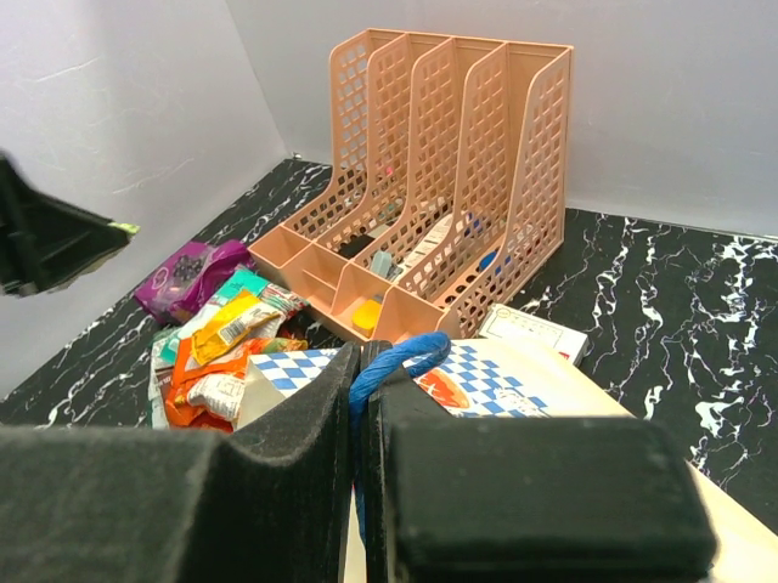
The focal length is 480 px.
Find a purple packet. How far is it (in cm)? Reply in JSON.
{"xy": [182, 284], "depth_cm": 69.8}
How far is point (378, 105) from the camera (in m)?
0.656
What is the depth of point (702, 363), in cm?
51.8
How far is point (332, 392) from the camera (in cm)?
10.1
